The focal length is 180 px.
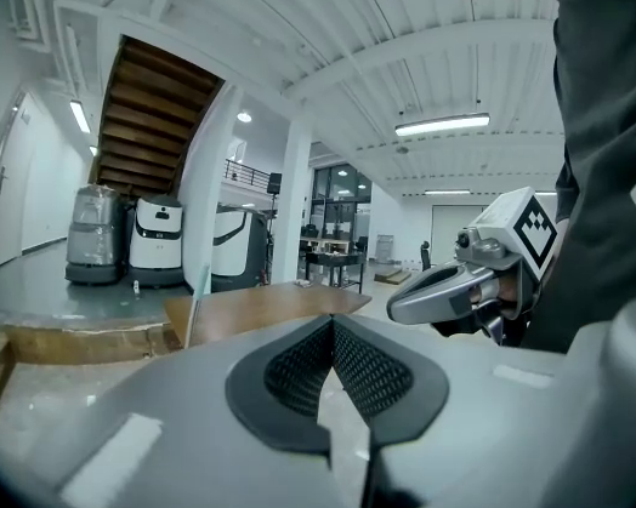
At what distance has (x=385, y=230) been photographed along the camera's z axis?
572.5 centimetres

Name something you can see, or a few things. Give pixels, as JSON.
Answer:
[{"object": "thin pole", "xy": [194, 307]}]

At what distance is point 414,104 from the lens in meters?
1.639

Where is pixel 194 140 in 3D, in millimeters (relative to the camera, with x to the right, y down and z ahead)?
(-2009, -1739, 2266)

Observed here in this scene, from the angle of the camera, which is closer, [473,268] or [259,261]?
[473,268]

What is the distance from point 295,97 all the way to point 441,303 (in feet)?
7.934

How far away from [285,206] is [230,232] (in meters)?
0.718

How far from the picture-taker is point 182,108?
1.517 metres

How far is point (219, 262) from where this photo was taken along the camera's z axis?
6.495 ft

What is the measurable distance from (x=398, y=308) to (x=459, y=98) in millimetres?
2671

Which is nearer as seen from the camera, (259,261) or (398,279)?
(259,261)

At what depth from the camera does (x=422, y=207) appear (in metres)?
4.998

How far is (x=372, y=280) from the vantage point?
4783 millimetres

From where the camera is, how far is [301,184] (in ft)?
6.993

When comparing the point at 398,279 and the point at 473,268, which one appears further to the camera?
the point at 398,279

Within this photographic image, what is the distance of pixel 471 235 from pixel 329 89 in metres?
2.471

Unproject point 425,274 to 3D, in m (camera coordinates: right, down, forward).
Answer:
(0.125, 0.027, 0.195)

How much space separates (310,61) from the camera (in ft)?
4.111
